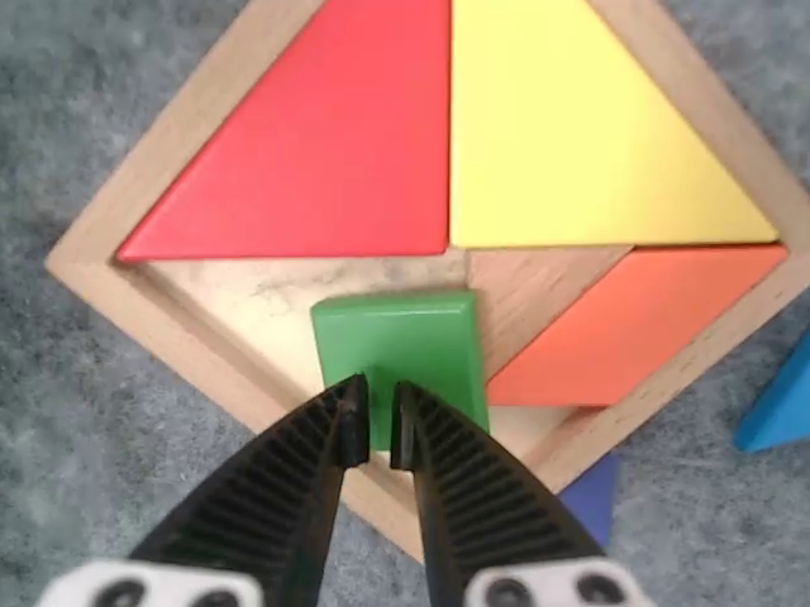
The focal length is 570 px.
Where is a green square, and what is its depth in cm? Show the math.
Position in the image: (399, 342)
Edge pixels: (322, 378), (482, 358)
Span in the image = √((482 − 322)² + (378 − 358)²) = 161 px
True span ≈ 3.6 cm
Depth = focal length × true span / span in the image = 570 × 3.6 / 161 = 12.7 cm
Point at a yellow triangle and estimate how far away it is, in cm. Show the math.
Position in the image: (582, 139)
Edge pixels: (614, 34), (614, 243)
Span in the image = 243 − 34 = 209 px
True span ≈ 4.0 cm
Depth = focal length × true span / span in the image = 570 × 4.0 / 209 = 10.9 cm
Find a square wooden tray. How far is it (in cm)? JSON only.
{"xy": [120, 297], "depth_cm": 12.2}
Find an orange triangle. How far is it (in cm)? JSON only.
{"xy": [633, 310], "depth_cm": 12.6}
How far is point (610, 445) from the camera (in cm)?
13.7
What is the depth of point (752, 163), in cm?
11.7
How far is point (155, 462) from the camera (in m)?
0.147
